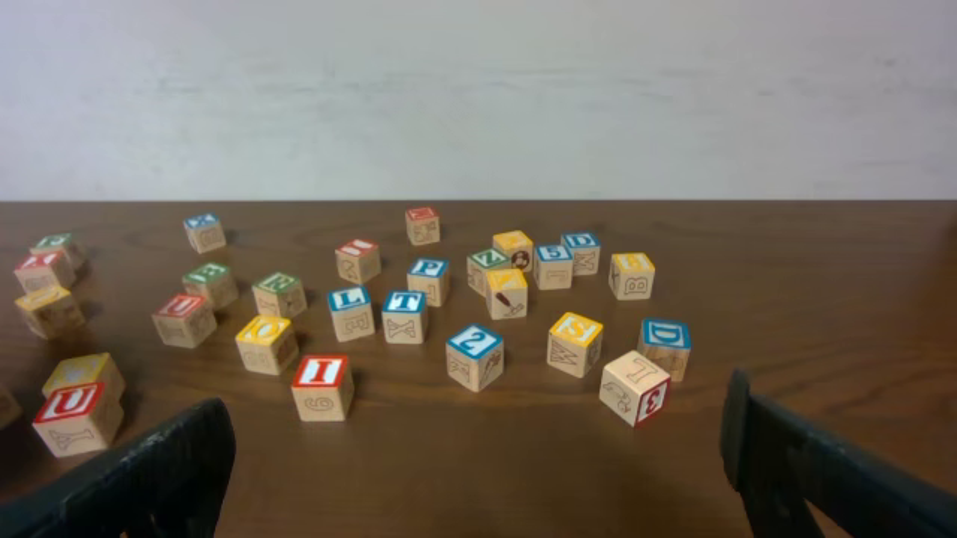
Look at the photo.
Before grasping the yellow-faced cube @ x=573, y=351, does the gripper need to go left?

No

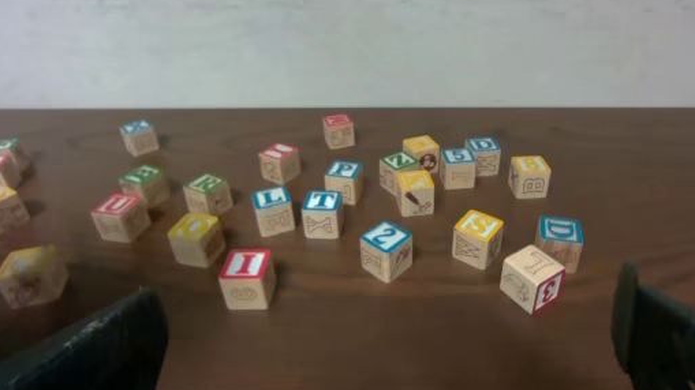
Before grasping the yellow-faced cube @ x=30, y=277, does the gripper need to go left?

Yes

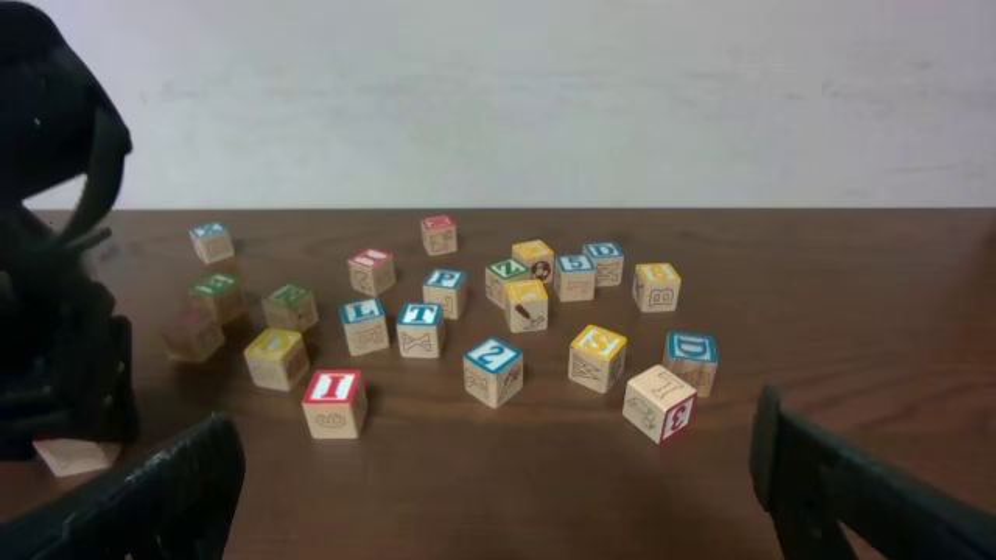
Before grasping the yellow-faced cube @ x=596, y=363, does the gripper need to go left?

No

